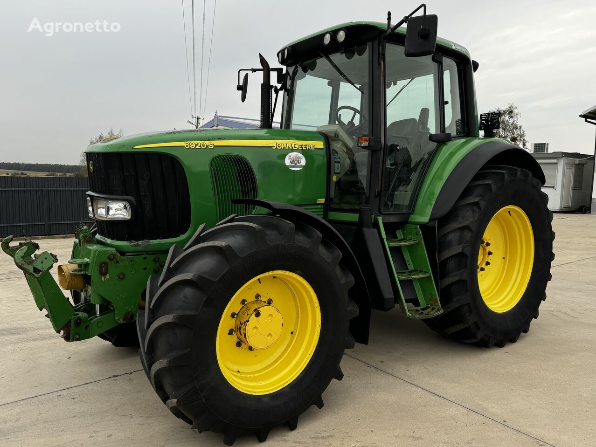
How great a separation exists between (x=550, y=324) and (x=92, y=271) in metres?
4.25

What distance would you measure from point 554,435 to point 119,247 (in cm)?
281

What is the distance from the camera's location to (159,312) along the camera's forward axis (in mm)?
2418

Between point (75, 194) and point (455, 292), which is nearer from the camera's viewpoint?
point (455, 292)

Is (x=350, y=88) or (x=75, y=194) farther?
(x=75, y=194)

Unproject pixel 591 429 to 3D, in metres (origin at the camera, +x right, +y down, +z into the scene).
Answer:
(1.68, 1.18, 2.70)

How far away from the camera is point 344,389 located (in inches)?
128

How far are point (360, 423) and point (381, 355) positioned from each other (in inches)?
44.9

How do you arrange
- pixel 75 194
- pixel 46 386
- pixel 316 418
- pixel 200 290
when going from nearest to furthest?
pixel 200 290
pixel 316 418
pixel 46 386
pixel 75 194

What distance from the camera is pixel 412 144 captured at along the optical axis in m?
3.90

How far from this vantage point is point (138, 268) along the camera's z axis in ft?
9.87

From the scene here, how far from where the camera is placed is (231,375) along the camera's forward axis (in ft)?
8.70

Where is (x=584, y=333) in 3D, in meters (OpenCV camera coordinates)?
(2.67, 1.03, 4.39)

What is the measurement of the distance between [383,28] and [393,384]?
2580 mm

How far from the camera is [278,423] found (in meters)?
2.65

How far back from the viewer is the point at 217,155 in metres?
3.19

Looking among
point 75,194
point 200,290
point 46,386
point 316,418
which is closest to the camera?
point 200,290

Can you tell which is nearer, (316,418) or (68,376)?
(316,418)

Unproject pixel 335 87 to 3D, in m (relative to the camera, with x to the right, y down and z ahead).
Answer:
(0.32, -1.15, 3.96)

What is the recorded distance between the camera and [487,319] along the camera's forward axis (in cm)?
385

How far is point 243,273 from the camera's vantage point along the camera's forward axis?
253 cm

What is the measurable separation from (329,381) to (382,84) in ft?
7.05

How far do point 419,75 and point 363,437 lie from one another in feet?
9.28
